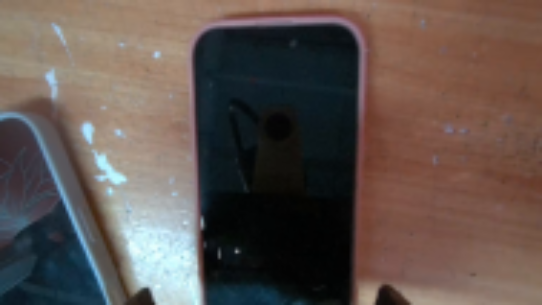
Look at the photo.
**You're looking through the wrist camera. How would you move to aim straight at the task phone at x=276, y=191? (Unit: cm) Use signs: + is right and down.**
[0.6, -2.4]

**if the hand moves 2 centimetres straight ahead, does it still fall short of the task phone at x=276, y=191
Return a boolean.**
true

